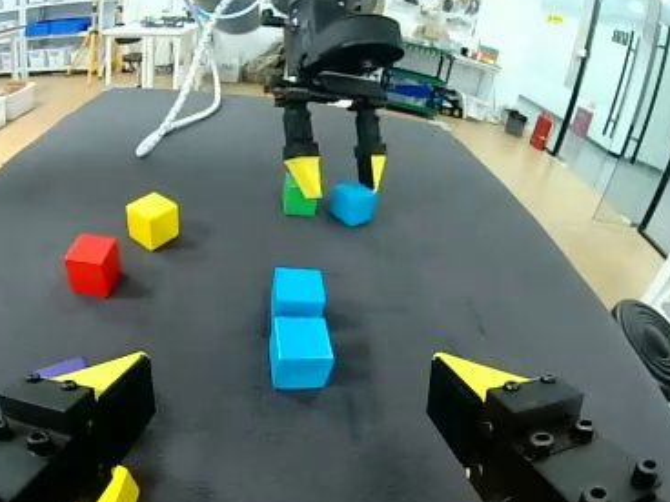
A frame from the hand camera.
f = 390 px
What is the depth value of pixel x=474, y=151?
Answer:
The camera is separated from pixel x=474, y=151 by 3228 millimeters.
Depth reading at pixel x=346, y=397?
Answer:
The distance between the lens and pixel x=346, y=397 is 212 millimeters.
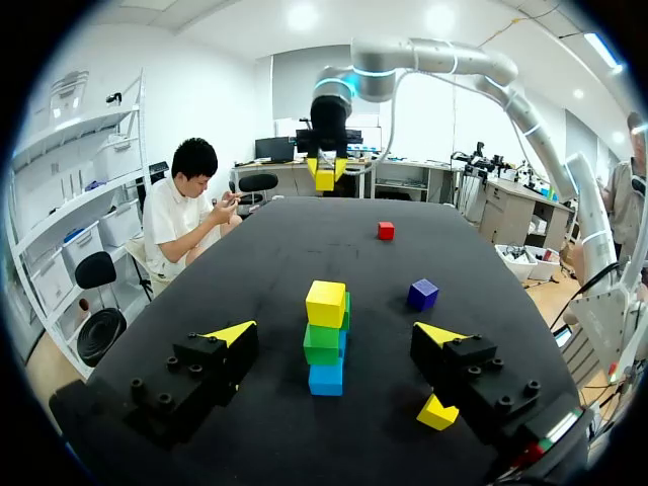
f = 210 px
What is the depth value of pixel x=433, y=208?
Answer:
The camera is separated from pixel x=433, y=208 by 682 millimeters.
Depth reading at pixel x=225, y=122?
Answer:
The distance between the lens and pixel x=225, y=122 is 2192 millimeters.
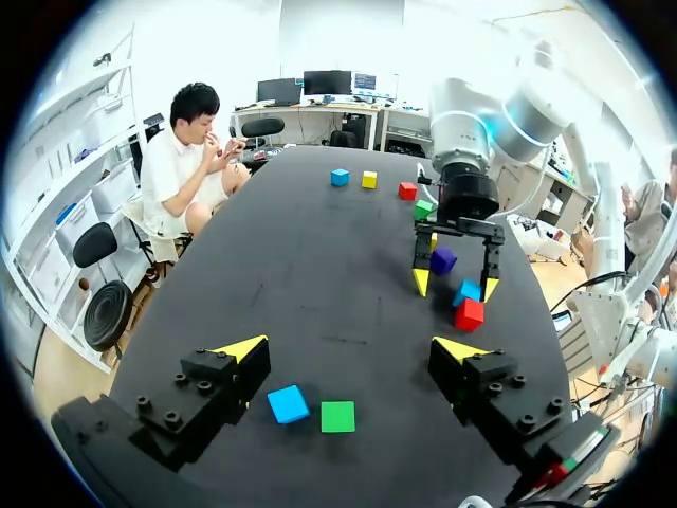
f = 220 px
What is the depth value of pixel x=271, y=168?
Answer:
The camera is separated from pixel x=271, y=168 by 579 millimeters.
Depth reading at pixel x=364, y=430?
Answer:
The distance between the lens and pixel x=364, y=430 is 175 millimeters.
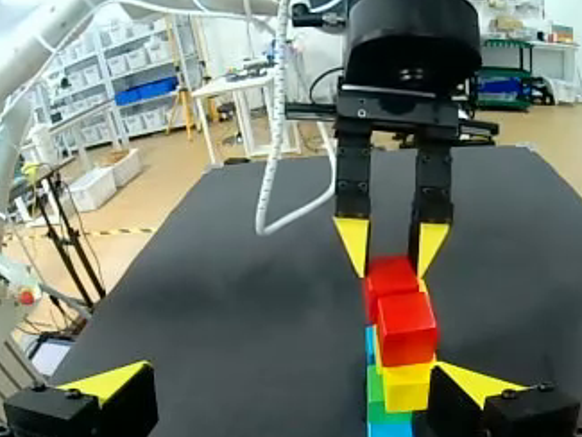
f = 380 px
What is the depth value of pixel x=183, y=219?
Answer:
The camera is separated from pixel x=183, y=219 by 609 millimeters.
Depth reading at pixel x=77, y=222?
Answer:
The distance between the lens and pixel x=77, y=222 is 2707 millimeters.
